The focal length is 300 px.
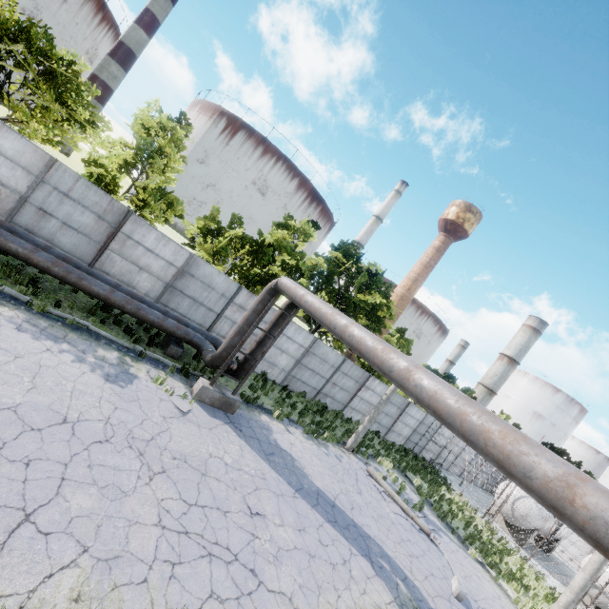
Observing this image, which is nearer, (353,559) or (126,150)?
(353,559)

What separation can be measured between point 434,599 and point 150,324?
13.3 metres

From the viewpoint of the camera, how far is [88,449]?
619 cm

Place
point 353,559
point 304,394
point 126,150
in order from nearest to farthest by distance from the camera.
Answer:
point 353,559
point 126,150
point 304,394

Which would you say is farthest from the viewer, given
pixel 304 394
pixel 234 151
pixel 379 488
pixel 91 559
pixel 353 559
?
pixel 234 151

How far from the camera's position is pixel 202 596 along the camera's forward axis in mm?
5180

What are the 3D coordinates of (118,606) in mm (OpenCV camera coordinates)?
(-2639, 4287, 4320)

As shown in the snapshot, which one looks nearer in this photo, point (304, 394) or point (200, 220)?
point (200, 220)

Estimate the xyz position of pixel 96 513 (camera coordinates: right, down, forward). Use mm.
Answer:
(-3566, 3582, 5223)

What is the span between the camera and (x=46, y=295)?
965 centimetres

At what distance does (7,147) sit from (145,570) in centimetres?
1369

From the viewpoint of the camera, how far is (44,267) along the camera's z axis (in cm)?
966

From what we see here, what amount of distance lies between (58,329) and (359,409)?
62.4ft

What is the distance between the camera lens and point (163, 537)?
5.63m

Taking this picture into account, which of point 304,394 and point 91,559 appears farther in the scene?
point 304,394

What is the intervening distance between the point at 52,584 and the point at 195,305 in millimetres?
11781

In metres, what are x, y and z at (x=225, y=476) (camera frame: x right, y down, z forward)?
(-2.14, 4.63, 8.21)

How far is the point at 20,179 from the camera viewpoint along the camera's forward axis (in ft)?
36.0

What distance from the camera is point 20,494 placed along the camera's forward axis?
4730 millimetres

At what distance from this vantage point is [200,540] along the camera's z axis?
607cm

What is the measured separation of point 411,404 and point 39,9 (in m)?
92.6

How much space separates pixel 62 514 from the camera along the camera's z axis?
487 centimetres

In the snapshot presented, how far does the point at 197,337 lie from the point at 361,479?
10001mm
